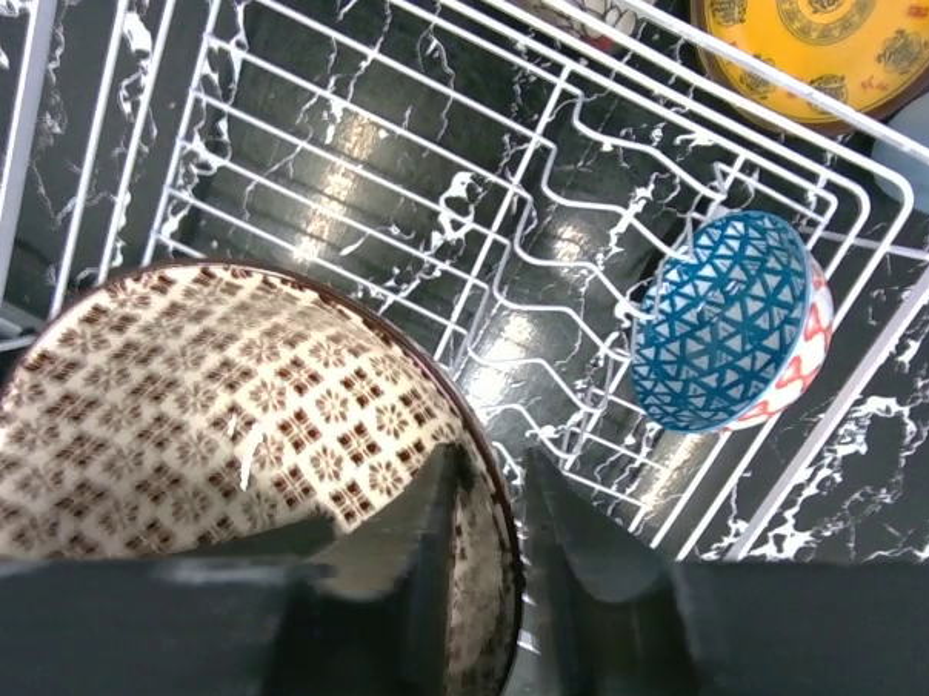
(1) In a list sorted by decreasing x-coordinate, would an object exactly at the image centre come before or after the beige-brown patterned bowl at (203,403)?
A. before
B. after
Solution: A
(2) Swinging the camera to the right, is the yellow plate at (866,53) lost from view earlier or later than the middle of the current shot?
A. earlier
B. later
Solution: B
(3) Where would the beige-brown patterned bowl at (203,403) land, bottom or top, once the image is given a quarter-turn counterclockwise?
A. bottom
B. top
Solution: A
